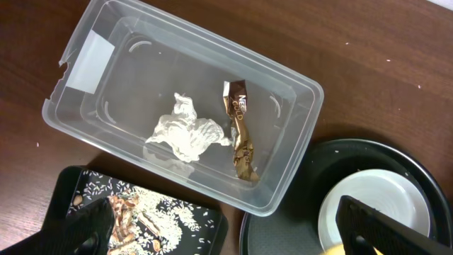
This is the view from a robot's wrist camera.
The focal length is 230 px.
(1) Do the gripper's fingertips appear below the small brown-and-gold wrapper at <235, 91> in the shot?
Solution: yes
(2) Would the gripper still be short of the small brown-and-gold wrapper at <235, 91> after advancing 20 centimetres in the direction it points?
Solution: yes
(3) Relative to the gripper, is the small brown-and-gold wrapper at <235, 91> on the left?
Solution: no
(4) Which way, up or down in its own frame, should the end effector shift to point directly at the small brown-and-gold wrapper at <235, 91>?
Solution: down
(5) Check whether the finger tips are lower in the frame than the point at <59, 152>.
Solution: yes
